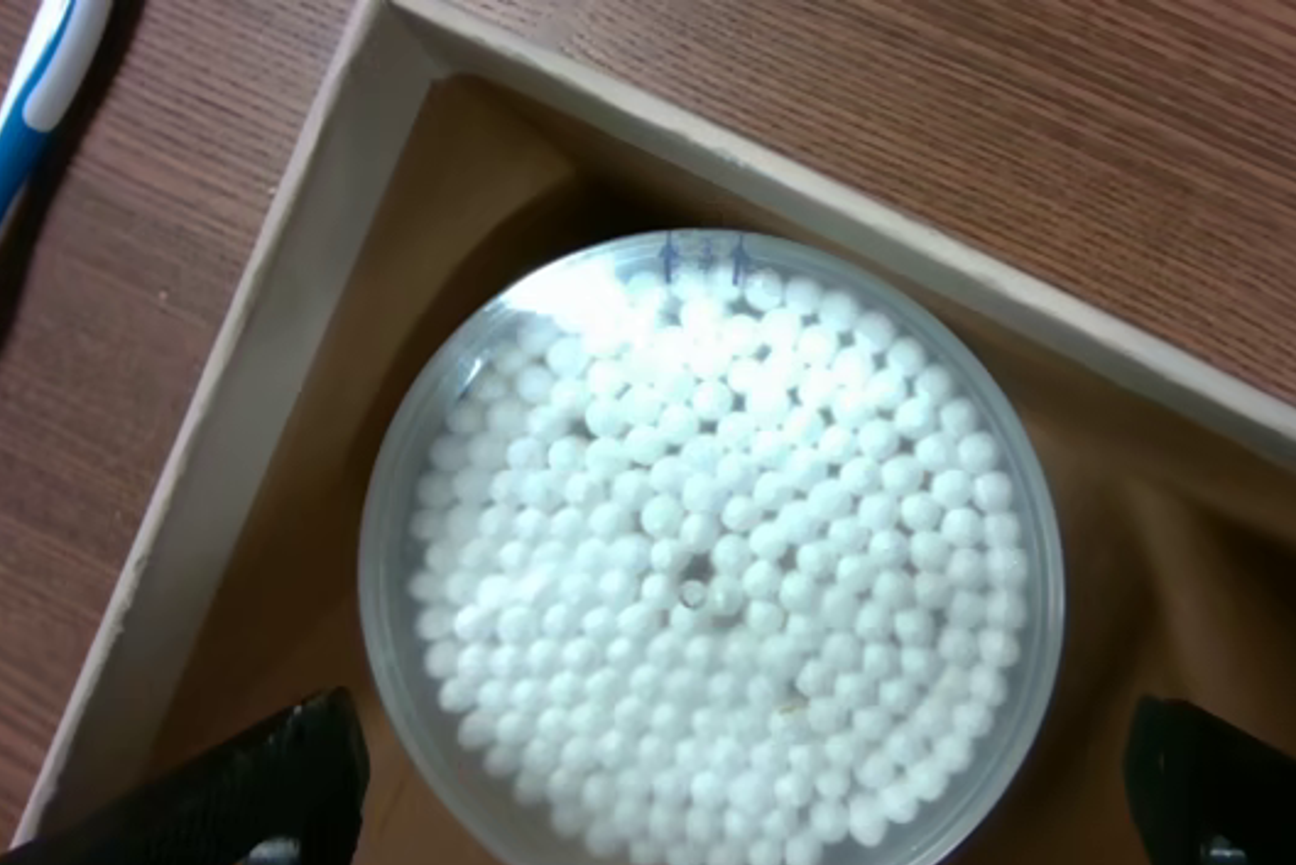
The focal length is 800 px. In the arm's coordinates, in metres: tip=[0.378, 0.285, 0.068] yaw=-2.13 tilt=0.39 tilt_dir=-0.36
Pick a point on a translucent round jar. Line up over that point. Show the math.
Translucent round jar: pixel (709, 555)
Spot straight below the gripper: (762, 730)
Gap right in the picture ~ -0.006 m
Gap up in the picture ~ 0.022 m
Picture right, in the arm's axes = (cos(yaw), sin(yaw)) = (cos(-2.13), sin(-2.13)) = (-0.531, -0.848)
Picture up, in the arm's axes = (-sin(yaw), cos(yaw)) = (0.848, -0.531)
Move = gap right * picture right + gap up * picture up = -0.006 * (-0.531, -0.848) + 0.022 * (0.848, -0.531) = (0.022, -0.007) m
Target = tip + move = (0.378, 0.285) + (0.022, -0.007) = (0.400, 0.278) m
Length of the move = sqrt(0.022**2 + (-0.007)**2) = 0.023 m
Lined up before moving (within 0.02 m)? 0.023 >= 0.02, so no
